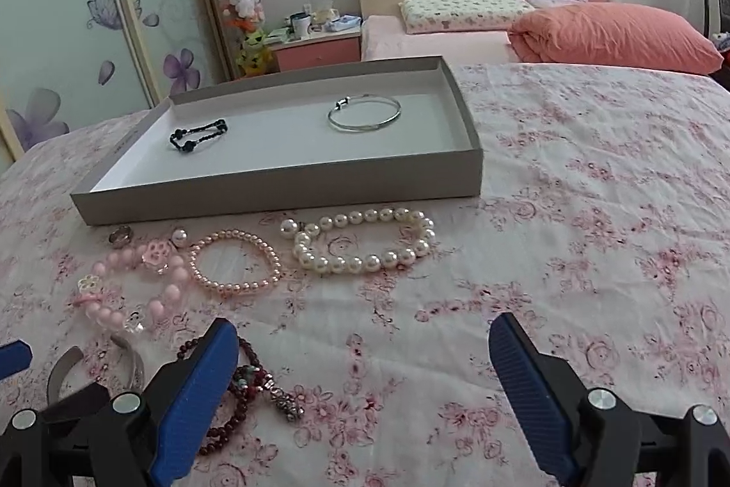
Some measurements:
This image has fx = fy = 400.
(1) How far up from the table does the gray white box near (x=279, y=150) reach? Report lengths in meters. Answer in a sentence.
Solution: Its top is 0.036 m up.
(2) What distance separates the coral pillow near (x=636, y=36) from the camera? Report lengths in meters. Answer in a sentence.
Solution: I'd estimate 0.915 m.
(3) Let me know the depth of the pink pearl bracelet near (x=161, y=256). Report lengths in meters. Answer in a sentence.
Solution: The depth is 0.231 m.
